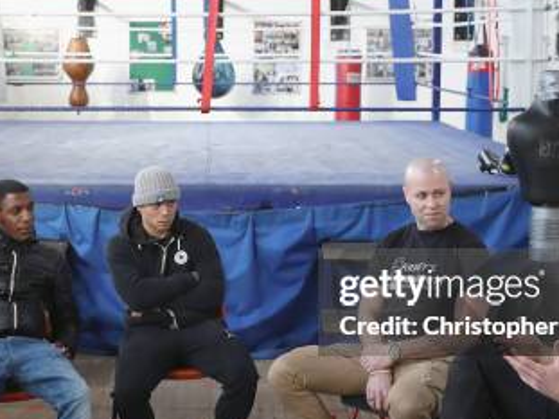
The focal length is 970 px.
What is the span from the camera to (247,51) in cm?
1033

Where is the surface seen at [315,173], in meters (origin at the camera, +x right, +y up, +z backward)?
(0.17, 0.17, -4.65)

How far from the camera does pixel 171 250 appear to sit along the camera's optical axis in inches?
132

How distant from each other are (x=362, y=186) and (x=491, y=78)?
3.63 meters

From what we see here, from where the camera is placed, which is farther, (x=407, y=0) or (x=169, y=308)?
(x=407, y=0)

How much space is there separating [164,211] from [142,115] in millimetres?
7161

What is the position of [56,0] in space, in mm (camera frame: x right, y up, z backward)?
(-2322, 2174, -9978)

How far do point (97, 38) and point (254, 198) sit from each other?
245 inches

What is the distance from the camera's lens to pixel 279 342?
4459mm

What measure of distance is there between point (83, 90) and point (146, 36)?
180 cm

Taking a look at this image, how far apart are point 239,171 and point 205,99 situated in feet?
1.37

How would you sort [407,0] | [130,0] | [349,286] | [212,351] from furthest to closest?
[130,0] > [407,0] > [349,286] > [212,351]

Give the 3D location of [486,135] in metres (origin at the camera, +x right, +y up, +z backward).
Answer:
(1.36, 0.49, -6.53)

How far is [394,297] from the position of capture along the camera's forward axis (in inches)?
126

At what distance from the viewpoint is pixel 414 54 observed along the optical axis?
6.93 m

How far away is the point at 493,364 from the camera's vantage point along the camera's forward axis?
252cm

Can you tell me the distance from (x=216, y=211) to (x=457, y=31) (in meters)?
6.64

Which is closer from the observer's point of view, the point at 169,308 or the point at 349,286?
the point at 169,308

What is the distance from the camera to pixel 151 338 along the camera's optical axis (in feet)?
10.5

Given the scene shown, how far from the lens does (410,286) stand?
125 inches

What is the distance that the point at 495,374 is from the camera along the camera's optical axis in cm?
251

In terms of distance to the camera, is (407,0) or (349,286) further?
(407,0)

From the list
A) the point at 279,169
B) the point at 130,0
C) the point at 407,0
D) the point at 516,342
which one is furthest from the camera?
the point at 130,0
